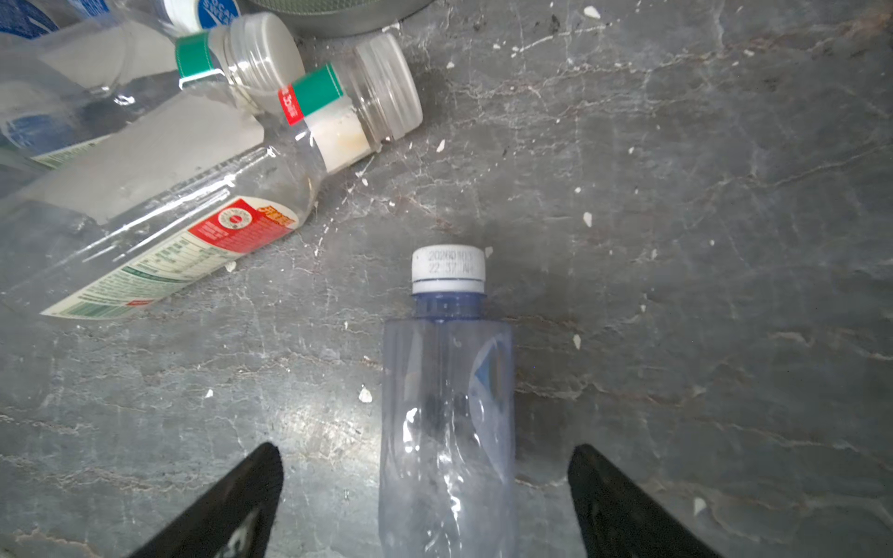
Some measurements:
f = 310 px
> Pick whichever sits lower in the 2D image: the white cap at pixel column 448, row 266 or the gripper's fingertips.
the gripper's fingertips
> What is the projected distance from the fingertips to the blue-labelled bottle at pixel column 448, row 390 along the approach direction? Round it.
about 2 cm
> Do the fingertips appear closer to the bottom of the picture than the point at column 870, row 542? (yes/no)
no
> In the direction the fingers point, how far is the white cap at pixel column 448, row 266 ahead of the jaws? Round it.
about 5 cm
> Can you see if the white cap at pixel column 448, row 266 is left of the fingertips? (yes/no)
no
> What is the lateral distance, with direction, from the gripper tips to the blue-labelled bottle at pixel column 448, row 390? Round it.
1 cm to the right
